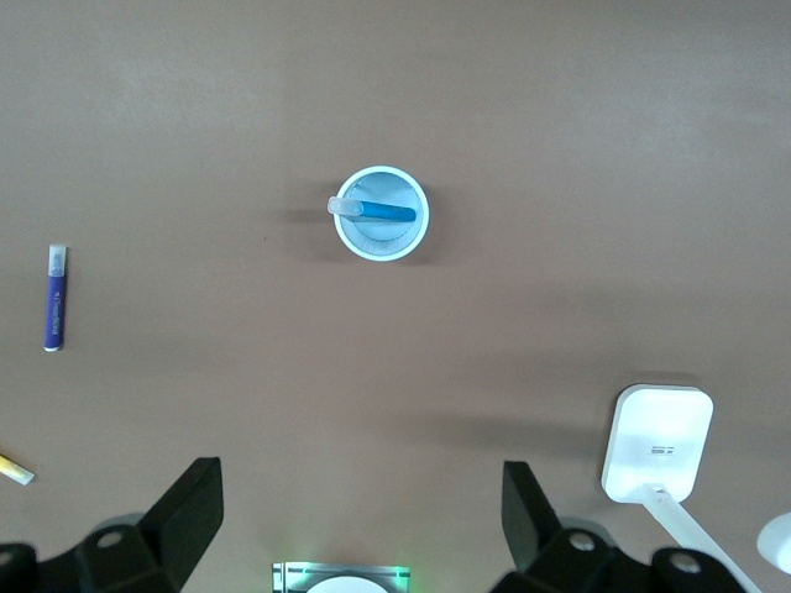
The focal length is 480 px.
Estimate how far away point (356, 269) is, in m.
0.57
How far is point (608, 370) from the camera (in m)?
0.60
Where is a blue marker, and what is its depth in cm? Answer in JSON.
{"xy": [56, 289], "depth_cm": 56.0}
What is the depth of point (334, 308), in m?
0.58
